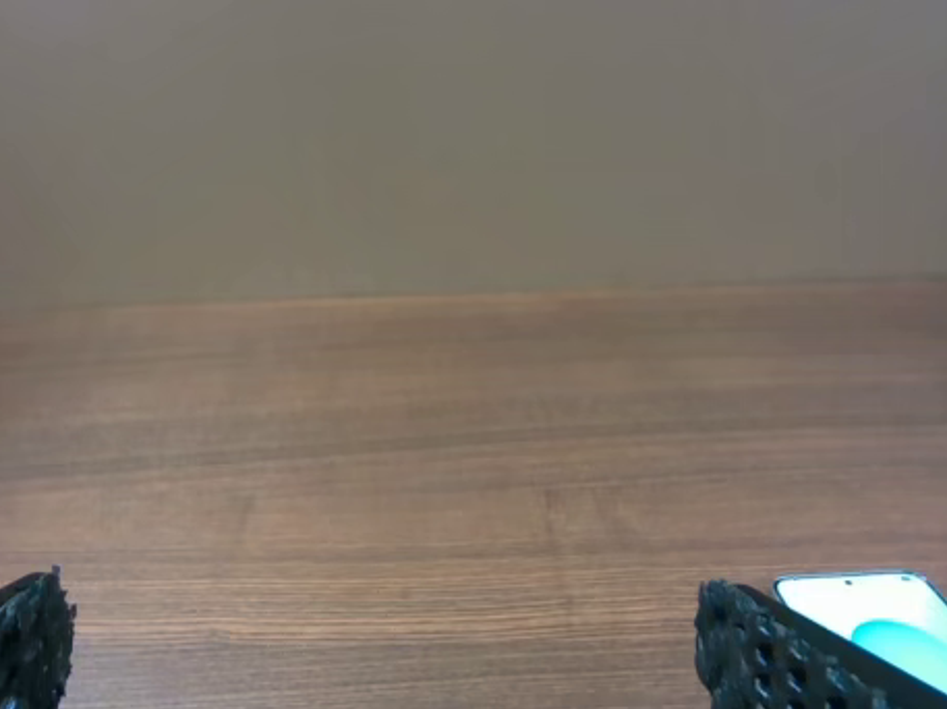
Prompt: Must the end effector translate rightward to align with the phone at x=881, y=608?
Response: yes

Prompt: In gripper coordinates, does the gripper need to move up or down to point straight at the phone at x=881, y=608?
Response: down

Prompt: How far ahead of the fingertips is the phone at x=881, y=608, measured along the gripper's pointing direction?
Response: 5.7 inches

